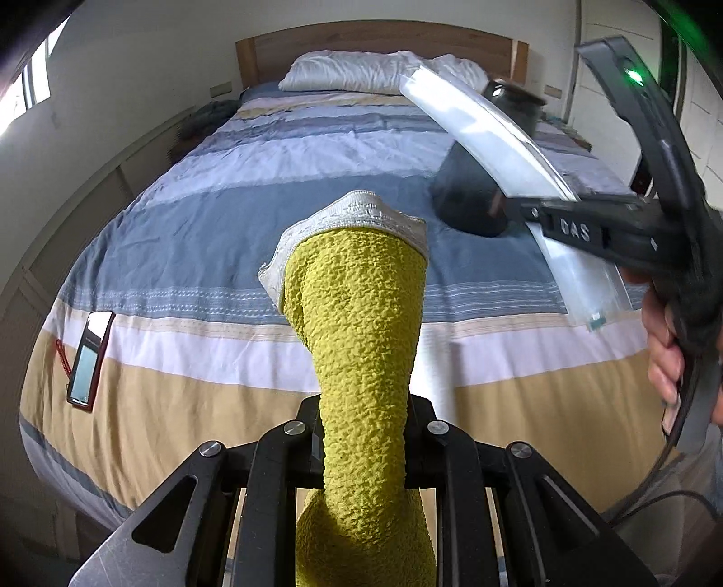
How much distance separates the camera from the point at <285, 355>? (Unit: millimetres)
Answer:
256 mm from the camera.
Please identify which of the point at <504, 111> and the point at <306, 91> is nearest the camera.
Answer:
The point at <504, 111>, it seems.
delta depth the point at <145, 342> vs the point at <282, 455>? (Unit: millimetres)
Answer:
By about 196 mm.
